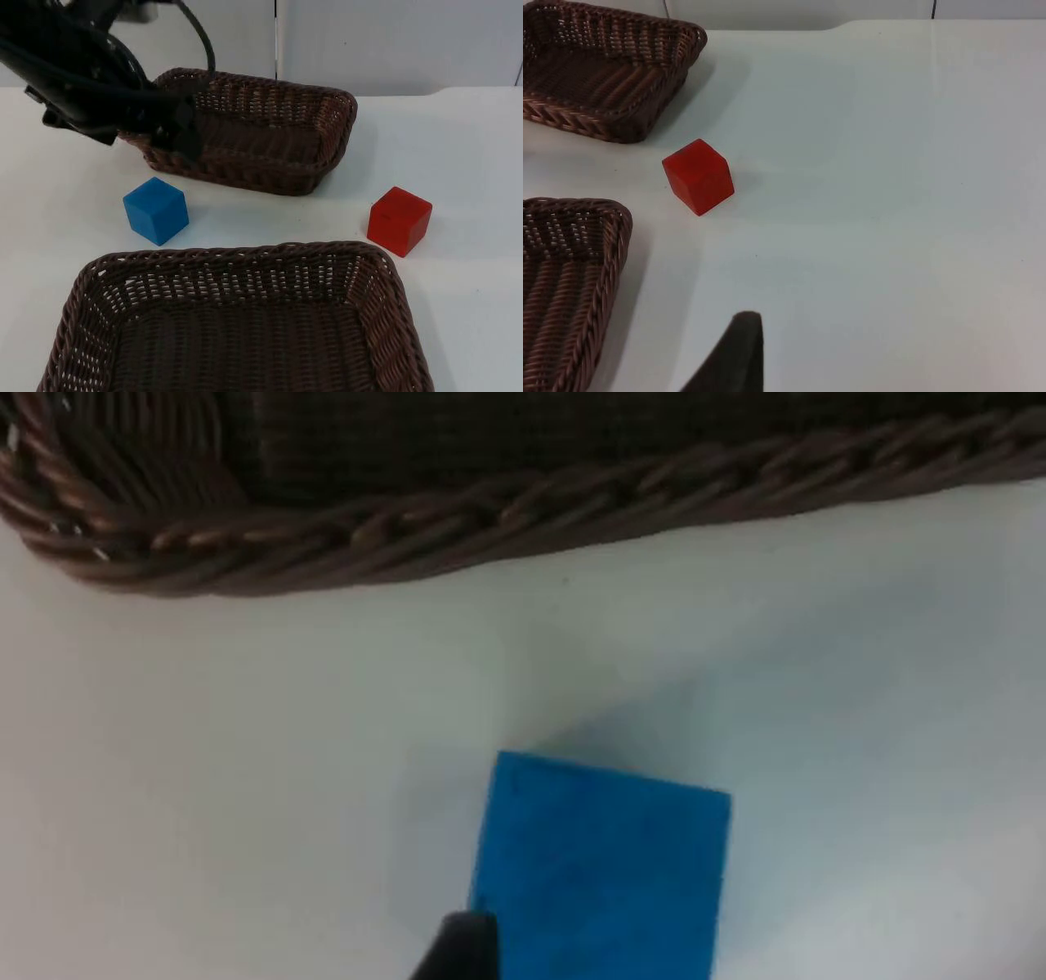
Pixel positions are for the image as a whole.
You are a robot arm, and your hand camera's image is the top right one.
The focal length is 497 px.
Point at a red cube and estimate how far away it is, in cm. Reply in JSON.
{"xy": [699, 175], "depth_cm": 48.3}
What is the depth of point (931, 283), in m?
0.437
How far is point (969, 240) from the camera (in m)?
0.464
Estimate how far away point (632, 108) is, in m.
0.532
